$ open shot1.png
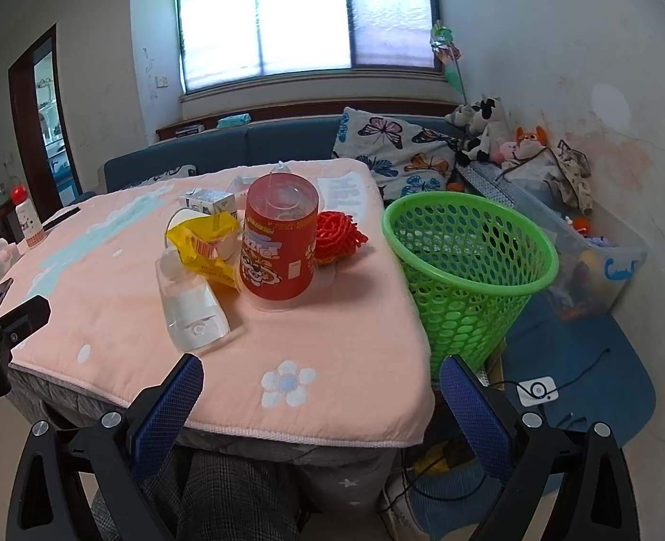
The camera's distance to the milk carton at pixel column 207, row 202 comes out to 15 inches.
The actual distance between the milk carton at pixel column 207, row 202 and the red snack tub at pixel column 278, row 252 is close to 9 inches.
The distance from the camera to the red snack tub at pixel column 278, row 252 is 9 inches.
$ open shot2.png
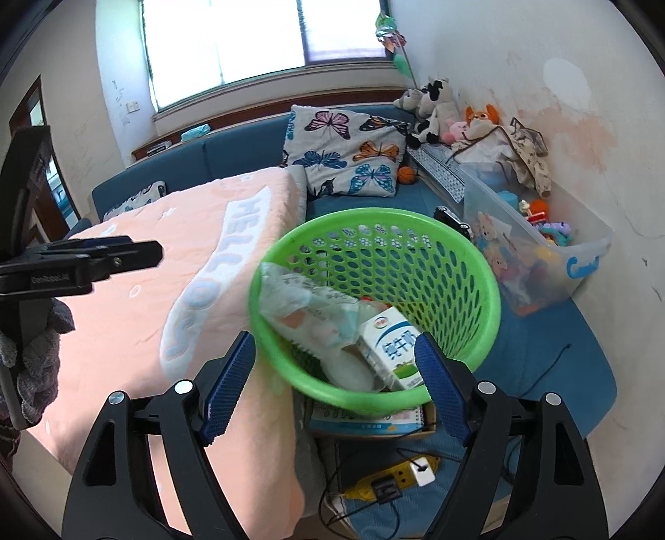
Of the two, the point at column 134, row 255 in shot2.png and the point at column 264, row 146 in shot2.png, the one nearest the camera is the point at column 134, row 255 in shot2.png.
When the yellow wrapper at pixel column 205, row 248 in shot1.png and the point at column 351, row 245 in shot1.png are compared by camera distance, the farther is the point at column 351, row 245 in shot1.png.
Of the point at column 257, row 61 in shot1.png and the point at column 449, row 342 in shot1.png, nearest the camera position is the point at column 449, row 342 in shot1.png.
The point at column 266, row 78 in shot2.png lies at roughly 59 inches from the camera.
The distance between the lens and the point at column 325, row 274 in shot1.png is 13 inches.
